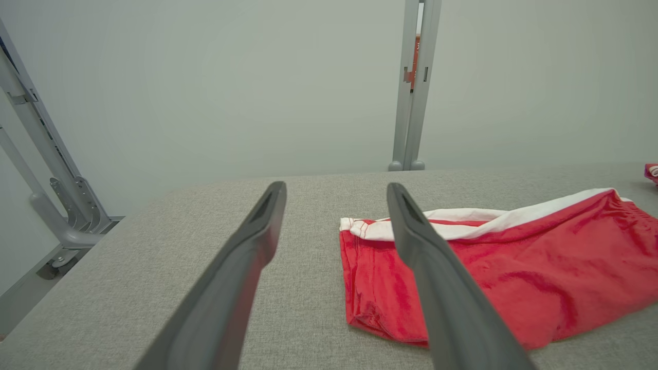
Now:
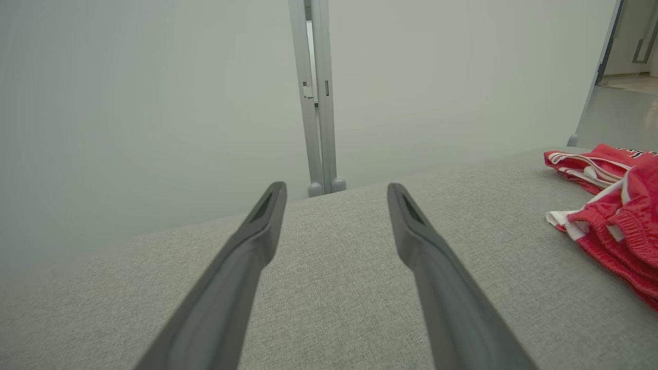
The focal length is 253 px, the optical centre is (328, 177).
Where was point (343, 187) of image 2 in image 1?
[421, 168]
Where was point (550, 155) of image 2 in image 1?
[651, 167]
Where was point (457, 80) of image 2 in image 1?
[564, 78]
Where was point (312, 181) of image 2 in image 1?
[394, 159]
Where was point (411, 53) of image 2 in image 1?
[518, 45]
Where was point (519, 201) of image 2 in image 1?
hidden
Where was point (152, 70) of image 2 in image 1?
[280, 47]
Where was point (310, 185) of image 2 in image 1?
[391, 162]
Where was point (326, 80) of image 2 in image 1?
[426, 66]
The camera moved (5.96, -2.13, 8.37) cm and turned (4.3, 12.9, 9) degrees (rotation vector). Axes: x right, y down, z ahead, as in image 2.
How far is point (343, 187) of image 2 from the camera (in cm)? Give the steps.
In image 1: (421, 168)
Lens distortion: small
Without the rotation = (421, 168) rotated by (-4.3, -12.9, -9) degrees = (360, 178)
Disparity in x = 360 − 343 = 17 px
Pixels from centre = 360 − 328 = 32 px
Depth = (focal length × move right − pixels from centre × move ahead) / disparity = (253 × 5.96 − 32 × 8.37) / 17 = (1507.88 − 267.84) / 17 = 1240.04 / 17 = 72.9 cm
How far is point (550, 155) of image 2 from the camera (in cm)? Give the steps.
In image 1: (651, 167)
Lens distortion: too large to triangulate
Depth by eye ≈ 37.5 cm
